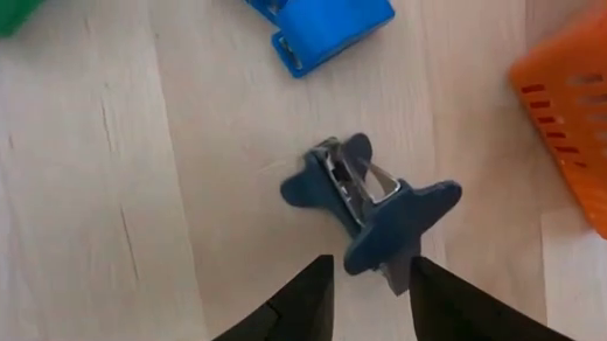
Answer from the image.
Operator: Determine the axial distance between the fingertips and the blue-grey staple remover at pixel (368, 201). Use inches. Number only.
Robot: 0.6
